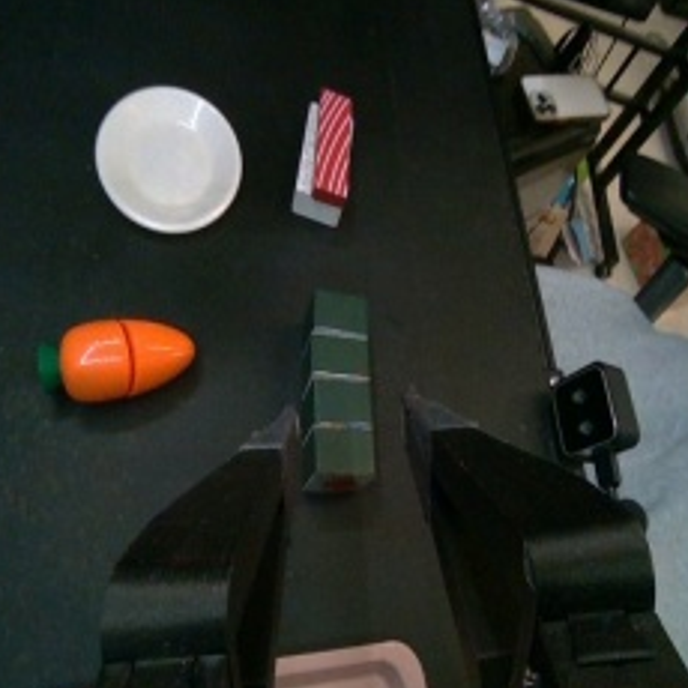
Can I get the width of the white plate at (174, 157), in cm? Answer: 10.3 centimeters
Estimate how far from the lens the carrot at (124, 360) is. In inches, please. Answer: 10.7 inches
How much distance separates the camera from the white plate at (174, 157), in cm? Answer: 36.4 centimeters
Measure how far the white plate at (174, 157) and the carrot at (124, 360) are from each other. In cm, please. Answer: 14.8 centimeters
